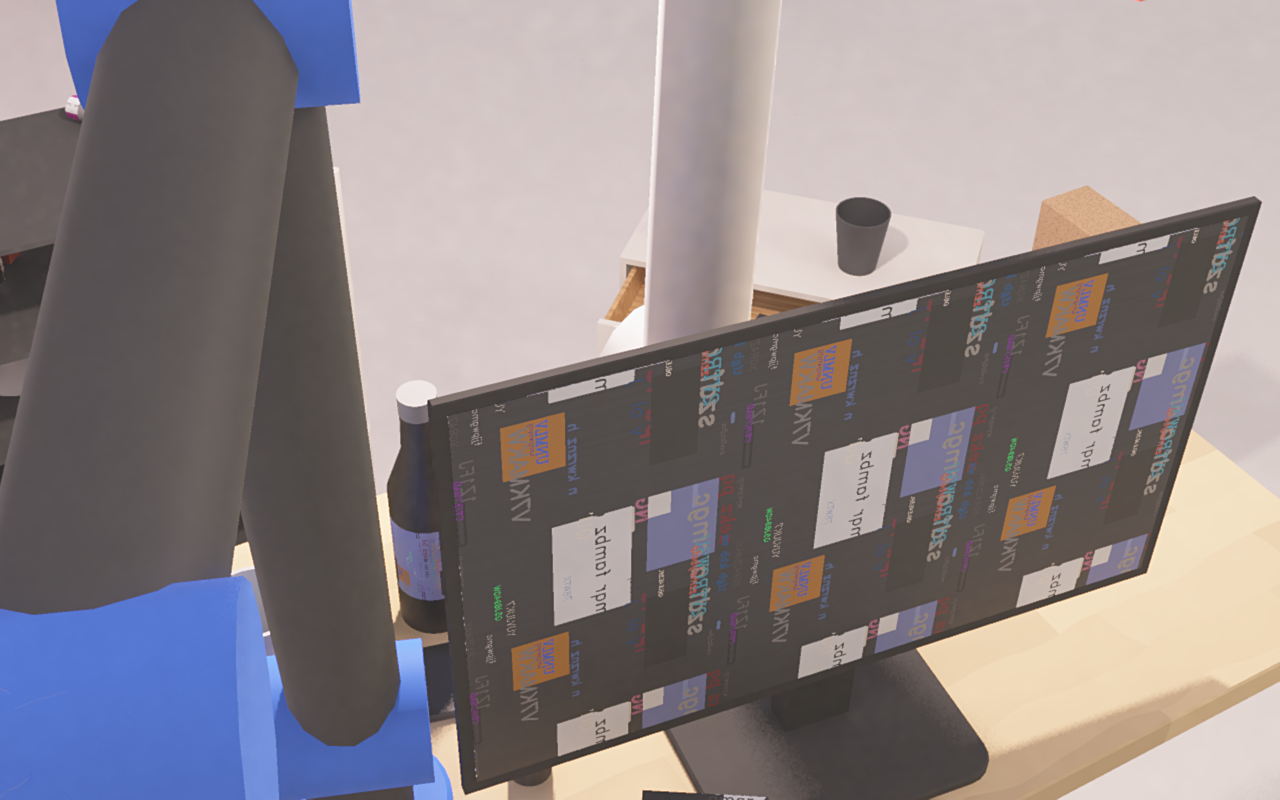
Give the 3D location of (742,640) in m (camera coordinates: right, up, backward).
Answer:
(0.072, -0.168, -1.136)

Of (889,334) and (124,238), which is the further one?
(889,334)

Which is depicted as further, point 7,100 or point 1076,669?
point 7,100

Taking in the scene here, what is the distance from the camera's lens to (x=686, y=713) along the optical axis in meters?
1.163

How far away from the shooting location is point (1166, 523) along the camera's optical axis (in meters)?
1.443

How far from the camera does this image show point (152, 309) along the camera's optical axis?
1.733 feet

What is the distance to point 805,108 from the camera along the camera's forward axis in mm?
3837

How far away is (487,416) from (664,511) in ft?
0.523

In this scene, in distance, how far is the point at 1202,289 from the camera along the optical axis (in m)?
1.099

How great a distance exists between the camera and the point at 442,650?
1306 millimetres

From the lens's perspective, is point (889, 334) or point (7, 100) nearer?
point (889, 334)

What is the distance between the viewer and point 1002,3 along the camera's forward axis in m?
4.271

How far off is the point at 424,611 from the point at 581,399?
1.438 ft

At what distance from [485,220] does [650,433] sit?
2536 millimetres

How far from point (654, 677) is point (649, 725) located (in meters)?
0.051

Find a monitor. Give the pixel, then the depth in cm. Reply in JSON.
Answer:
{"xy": [818, 512], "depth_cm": 108.3}

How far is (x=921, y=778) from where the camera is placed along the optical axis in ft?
3.986

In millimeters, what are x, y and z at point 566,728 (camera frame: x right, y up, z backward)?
(-51, -226, -1118)
